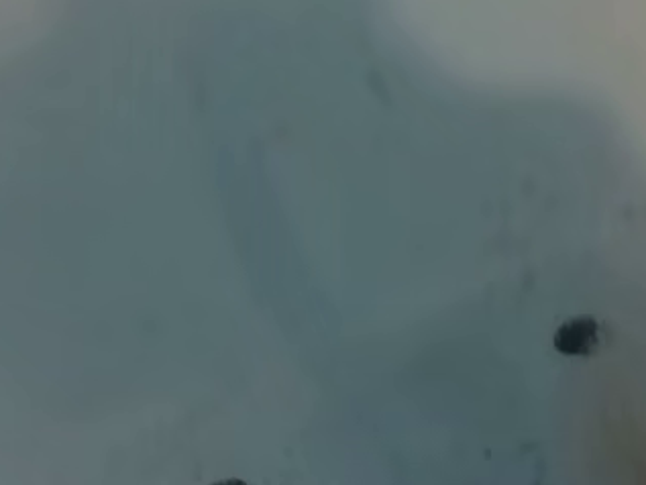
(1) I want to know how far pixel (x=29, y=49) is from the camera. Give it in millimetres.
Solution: 189 mm
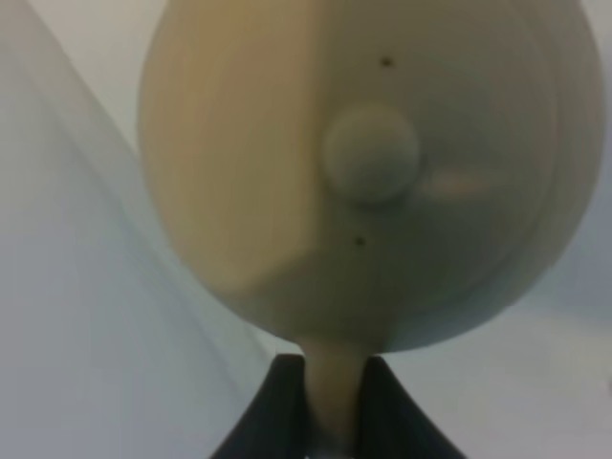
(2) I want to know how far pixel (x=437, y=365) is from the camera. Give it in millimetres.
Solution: 260 mm
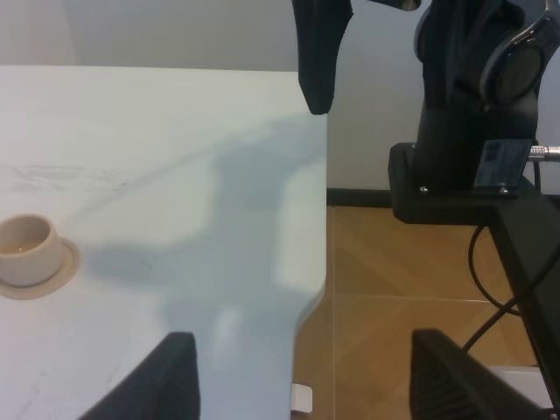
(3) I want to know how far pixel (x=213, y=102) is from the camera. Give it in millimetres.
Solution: 660 mm
